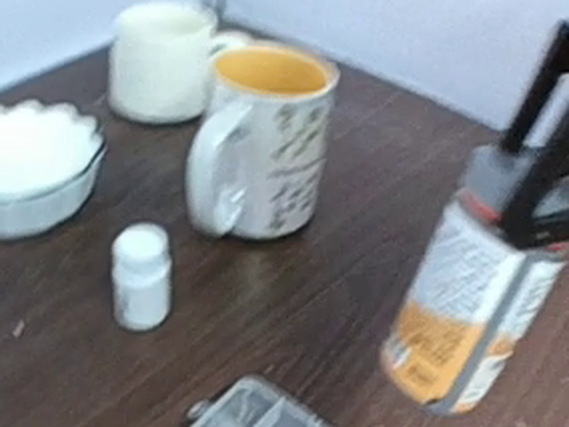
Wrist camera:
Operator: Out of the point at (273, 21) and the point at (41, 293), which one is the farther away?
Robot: The more distant is the point at (273, 21).
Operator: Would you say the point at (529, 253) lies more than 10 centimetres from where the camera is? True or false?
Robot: True
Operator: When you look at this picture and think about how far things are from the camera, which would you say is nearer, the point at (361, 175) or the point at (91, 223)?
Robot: The point at (91, 223), it seems.
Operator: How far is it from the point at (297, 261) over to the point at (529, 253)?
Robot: I'd say 25.6 centimetres.
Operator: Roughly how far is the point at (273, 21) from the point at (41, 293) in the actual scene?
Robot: Straight line: 59.7 centimetres.
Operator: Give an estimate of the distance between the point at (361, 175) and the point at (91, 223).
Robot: Looks like 23.6 centimetres.
